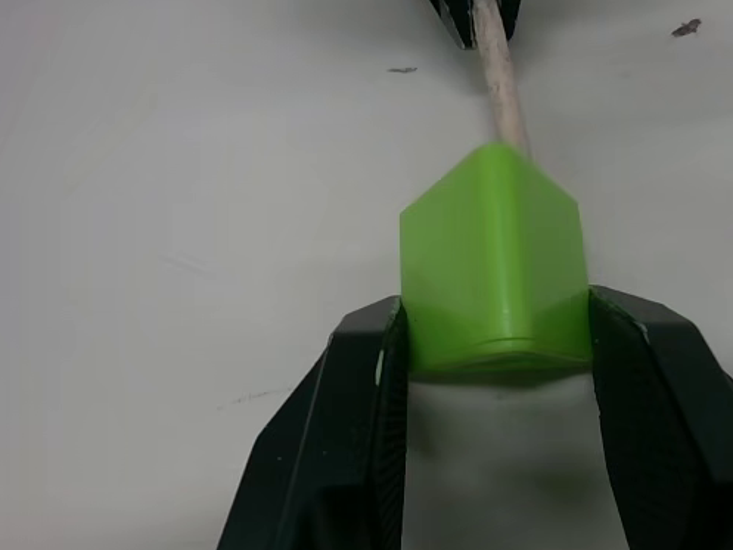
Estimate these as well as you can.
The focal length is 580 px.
Prompt: How wide should I open the fingers to get around the lime green block?
Response: 3.0 cm

Prompt: Say the depth of the lime green block.
Response: 8.2 cm

